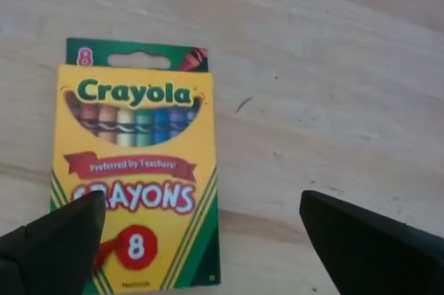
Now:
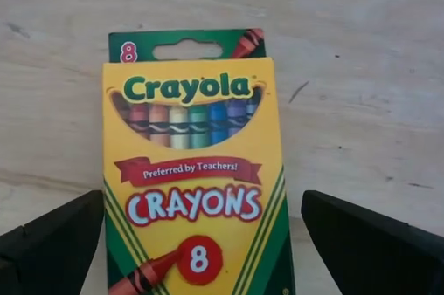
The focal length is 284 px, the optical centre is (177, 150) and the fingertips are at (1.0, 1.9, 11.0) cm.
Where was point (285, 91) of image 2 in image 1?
[231, 102]
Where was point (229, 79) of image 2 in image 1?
[173, 89]
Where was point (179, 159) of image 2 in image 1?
[124, 155]
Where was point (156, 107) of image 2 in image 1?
[106, 108]
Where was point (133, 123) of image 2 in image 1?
[83, 120]
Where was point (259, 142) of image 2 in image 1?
[195, 145]
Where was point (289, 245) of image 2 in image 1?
[217, 236]
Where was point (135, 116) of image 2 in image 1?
[85, 114]
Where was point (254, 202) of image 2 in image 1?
[189, 197]
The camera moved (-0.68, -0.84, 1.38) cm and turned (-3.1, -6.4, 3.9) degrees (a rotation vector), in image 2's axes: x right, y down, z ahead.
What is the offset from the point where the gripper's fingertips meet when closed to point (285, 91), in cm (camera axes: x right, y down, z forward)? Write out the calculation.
Same point in image 1: (231, 102)
Lens distortion: small
With the camera's turn undone = (231, 102) rotated by (3.1, 6.4, -3.9) degrees = (261, 80)
Parallax in x = 261 − 285 = -24 px
Pixels from centre = 261 − 177 = 84 px
Depth = (focal length × move right − pixels from centre × move ahead) ÷ parallax = (284 × (-0.68) − 84 × 1.38) ÷ (-24) = (-193.12 − 115.92) ÷ (-24) = -309.04 ÷ (-24) = 12.9 cm
Right of the camera = (x − centre x) × depth ÷ focal length = (285 − 177) × 12.9 ÷ 284 = 4.9 cm
Down from the camera = (y − centre y) × depth ÷ focal length = (91 − 150) × 12.9 ÷ 284 = -2.7 cm
Offset = (right, down, depth) − fingertips = (4.9, -2.7, 12.9) − (1.0, 1.9, 11.0) = (3.9, -4.6, 1.9) cm
Between the fingers? no
